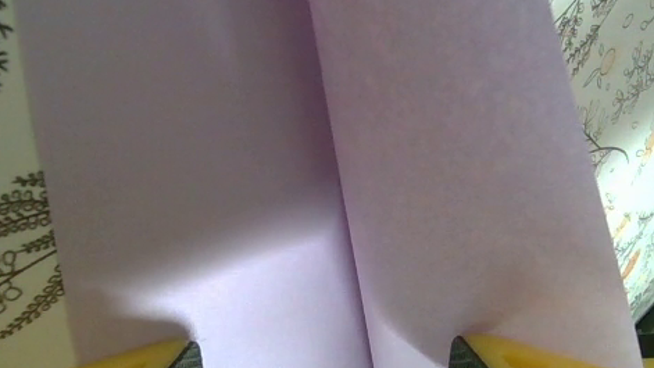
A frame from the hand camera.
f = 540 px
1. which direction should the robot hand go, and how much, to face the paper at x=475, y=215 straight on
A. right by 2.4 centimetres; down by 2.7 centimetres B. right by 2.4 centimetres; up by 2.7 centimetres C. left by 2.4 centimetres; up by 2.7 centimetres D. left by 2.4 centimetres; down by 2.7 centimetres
B
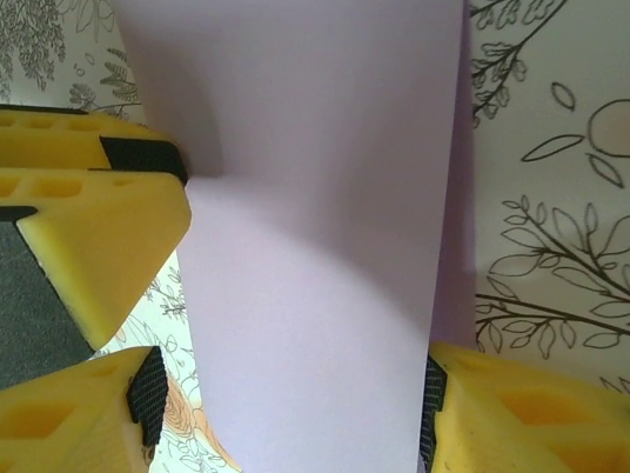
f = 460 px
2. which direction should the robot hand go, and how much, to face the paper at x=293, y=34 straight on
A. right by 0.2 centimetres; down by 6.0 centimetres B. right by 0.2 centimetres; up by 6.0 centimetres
B
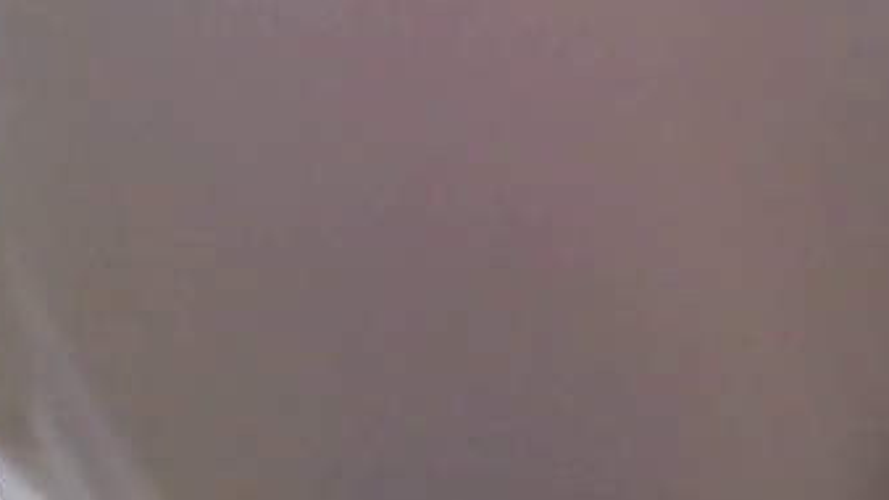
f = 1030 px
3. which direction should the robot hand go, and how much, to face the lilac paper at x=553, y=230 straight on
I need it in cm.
right by 0.6 centimetres; up by 1.9 centimetres
